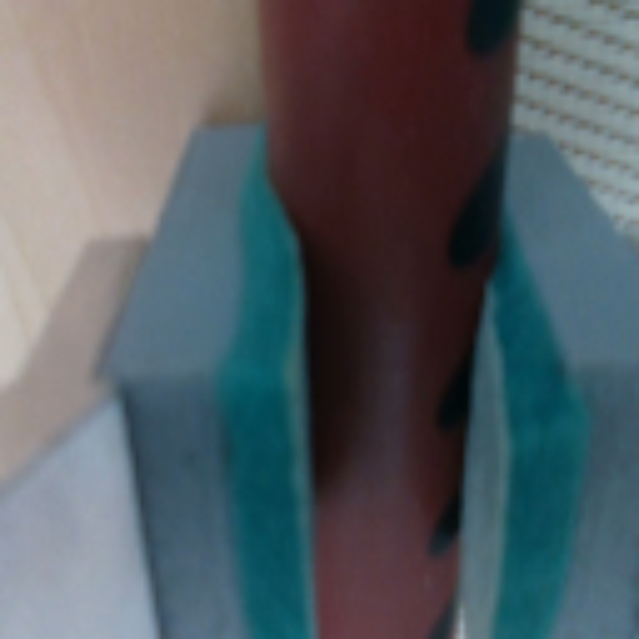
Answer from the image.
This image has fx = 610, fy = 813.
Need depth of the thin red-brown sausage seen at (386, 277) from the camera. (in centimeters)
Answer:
5.9 centimeters
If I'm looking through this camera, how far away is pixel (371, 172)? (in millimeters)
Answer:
56 millimeters
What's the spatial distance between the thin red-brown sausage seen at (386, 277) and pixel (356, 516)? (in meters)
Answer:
0.022 meters
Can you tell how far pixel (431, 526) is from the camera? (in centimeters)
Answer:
7.1 centimeters
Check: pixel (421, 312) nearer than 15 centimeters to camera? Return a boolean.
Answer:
True
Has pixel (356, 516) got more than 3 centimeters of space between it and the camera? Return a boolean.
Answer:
True
